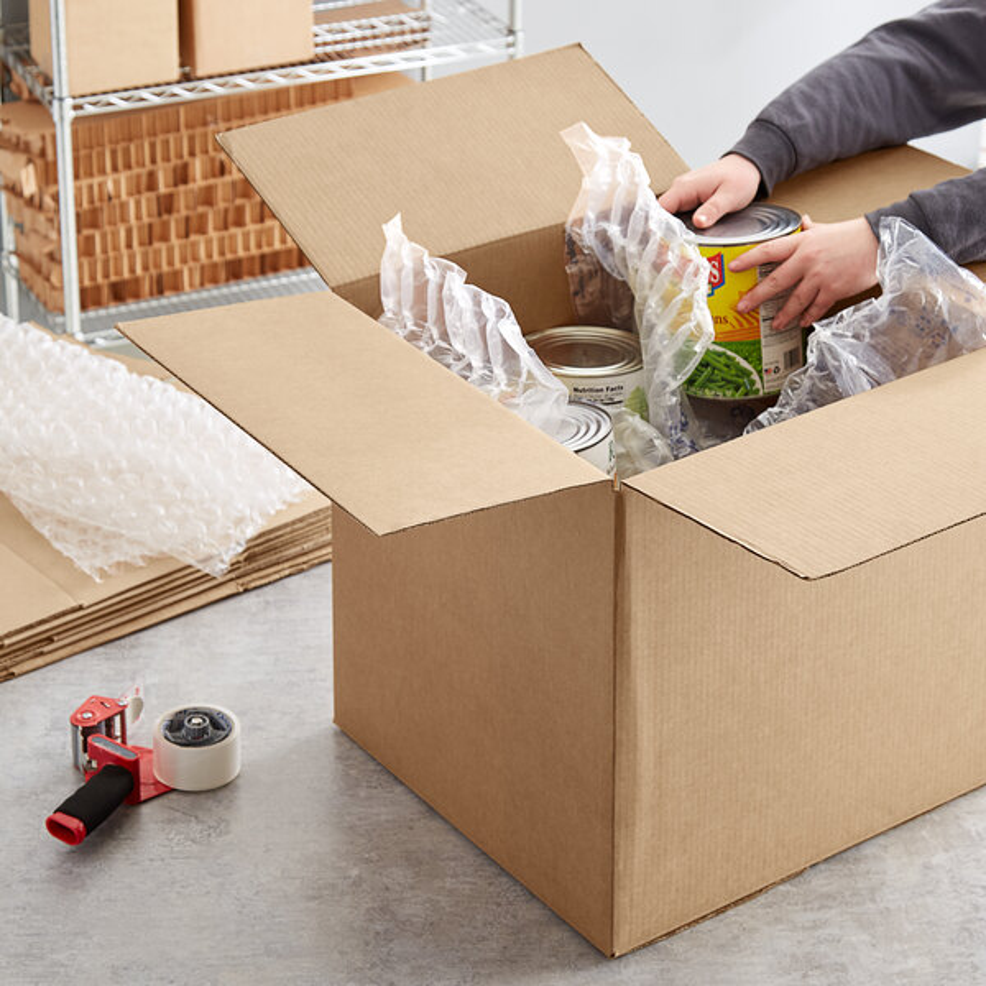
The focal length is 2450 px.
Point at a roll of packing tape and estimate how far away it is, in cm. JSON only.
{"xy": [196, 748], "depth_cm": 302.5}
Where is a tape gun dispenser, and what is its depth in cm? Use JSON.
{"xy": [142, 766], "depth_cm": 306.3}
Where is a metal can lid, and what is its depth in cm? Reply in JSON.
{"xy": [746, 225], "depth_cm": 297.9}
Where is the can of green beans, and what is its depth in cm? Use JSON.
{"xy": [748, 331], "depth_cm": 293.8}
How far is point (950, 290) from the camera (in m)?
2.81
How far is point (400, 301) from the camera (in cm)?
286.9
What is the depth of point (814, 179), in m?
3.16
